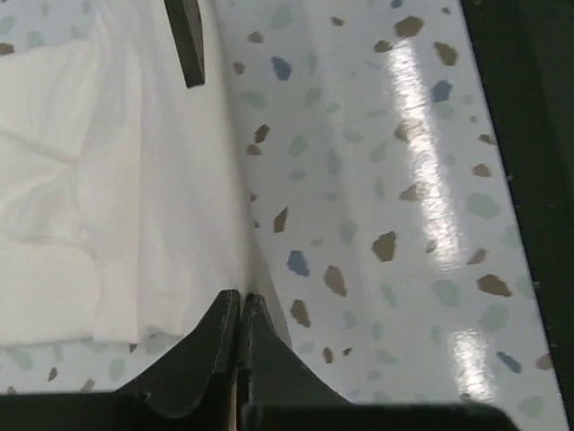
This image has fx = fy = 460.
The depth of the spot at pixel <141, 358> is 0.308 m.
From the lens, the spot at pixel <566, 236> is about 0.281 m away.
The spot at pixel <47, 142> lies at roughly 0.328 m from the camera.
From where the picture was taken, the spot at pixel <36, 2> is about 0.355 m away.
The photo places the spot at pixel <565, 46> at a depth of 0.293 m.
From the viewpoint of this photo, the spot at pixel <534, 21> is 0.298 m away.
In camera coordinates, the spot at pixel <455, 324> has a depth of 0.285 m.
